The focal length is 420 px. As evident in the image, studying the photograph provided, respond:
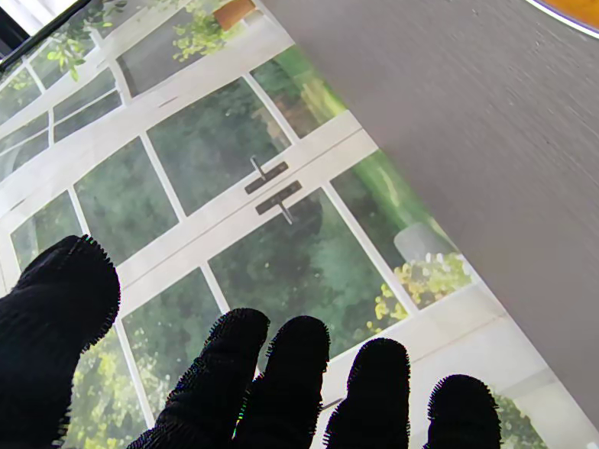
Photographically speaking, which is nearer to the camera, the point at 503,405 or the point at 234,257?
the point at 503,405

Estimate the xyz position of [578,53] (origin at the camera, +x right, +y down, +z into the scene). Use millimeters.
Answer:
(125, -77, 218)

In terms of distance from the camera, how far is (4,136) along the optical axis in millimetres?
863

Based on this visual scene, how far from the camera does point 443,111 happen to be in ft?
1.216

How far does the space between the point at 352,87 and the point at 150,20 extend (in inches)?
21.69

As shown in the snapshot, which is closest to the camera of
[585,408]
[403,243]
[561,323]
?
[561,323]

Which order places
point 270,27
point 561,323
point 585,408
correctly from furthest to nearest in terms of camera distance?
point 270,27 → point 585,408 → point 561,323

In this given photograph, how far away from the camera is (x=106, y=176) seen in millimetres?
729

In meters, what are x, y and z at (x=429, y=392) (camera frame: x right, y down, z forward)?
(0.141, 0.187, 0.484)

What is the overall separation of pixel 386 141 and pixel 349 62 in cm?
10.5

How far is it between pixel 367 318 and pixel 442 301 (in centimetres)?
8.7

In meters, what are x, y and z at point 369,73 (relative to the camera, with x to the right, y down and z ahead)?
(0.072, -0.162, 0.479)

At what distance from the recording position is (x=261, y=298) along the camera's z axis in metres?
0.572

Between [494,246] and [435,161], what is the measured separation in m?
0.097

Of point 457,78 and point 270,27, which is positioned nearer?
point 457,78

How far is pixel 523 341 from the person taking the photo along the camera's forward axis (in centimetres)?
48.0

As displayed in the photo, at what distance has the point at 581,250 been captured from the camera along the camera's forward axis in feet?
0.988

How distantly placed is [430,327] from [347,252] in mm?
134

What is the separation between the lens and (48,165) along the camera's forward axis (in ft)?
2.579

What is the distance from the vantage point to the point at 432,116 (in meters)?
0.394

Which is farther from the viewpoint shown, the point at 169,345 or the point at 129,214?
the point at 129,214

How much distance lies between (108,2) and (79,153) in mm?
402

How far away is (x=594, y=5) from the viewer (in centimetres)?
17.9
